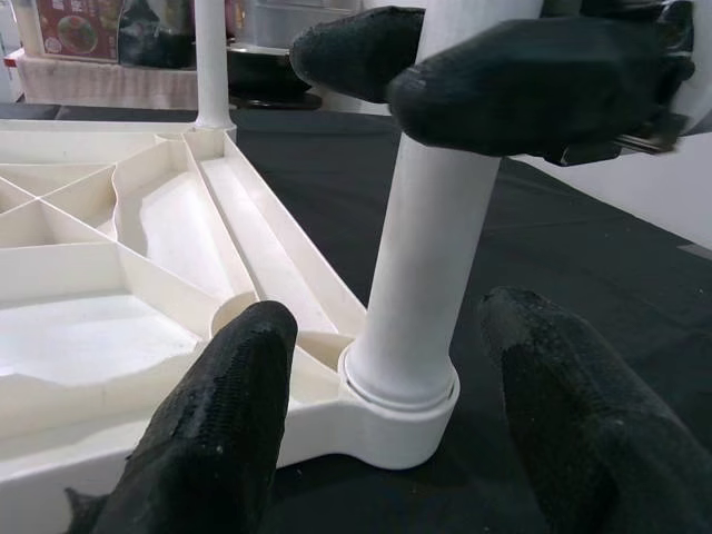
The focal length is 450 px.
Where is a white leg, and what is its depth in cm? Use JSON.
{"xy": [214, 105], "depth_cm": 57.0}
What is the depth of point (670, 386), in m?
0.292
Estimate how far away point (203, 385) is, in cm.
6.8
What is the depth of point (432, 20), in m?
0.137
